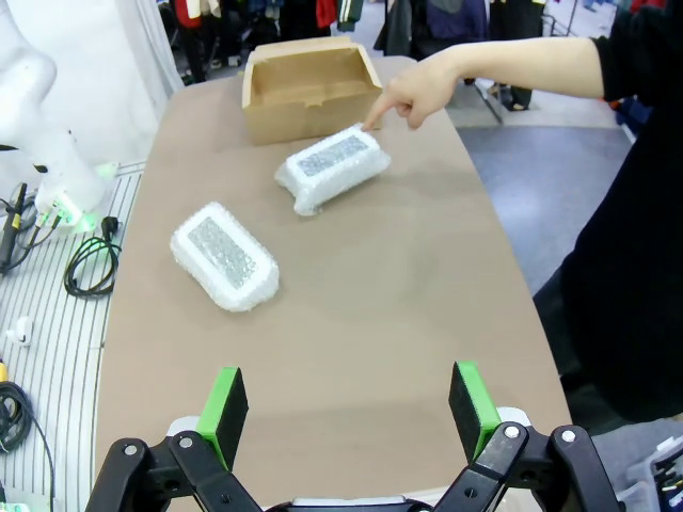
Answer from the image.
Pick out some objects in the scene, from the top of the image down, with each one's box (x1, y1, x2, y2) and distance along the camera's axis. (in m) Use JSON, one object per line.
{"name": "brown cardboard box", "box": [242, 36, 382, 145], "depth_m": 0.777}
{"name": "bubble-wrapped package", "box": [275, 125, 391, 215], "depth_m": 0.568}
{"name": "bubble-wrapped package", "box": [171, 203, 279, 311], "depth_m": 0.465}

